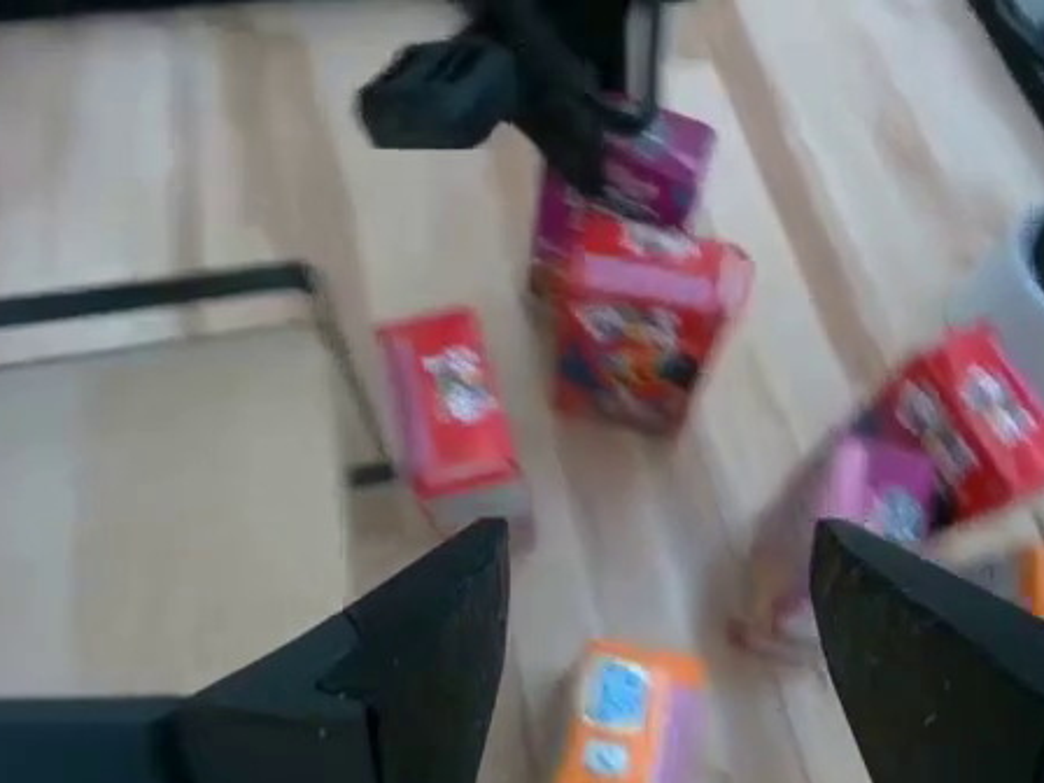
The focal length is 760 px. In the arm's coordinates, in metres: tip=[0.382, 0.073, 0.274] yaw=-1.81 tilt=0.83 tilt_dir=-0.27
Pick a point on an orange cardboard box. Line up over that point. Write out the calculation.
Orange cardboard box: at (609, 735)
Going straight down, the gripper lands at: (608, 693)
Offset right in the image: about 0.000 m
Offset up in the image: about -0.012 m
Image right, in the arm's axes = (cos(yaw), sin(yaw)) = (cos(-1.81), sin(-1.81)) = (-0.237, -0.972)
Image up, in the arm's axes = (-sin(yaw), cos(yaw)) = (0.972, -0.237)
Move = offset right * image right + offset up * image up = 0.000 * (-0.237, -0.972) + (-0.012) * (0.972, -0.237) = (-0.012, 0.003) m
Target = tip + move = (0.382, 0.073) + (-0.012, 0.003) = (0.370, 0.076) m
Distance to move = sqrt((-0.012)^2 + 0.003^2) = 0.012 m
Lined up to begin with (within 0.02 m)? 0.012 < 0.02, so yes
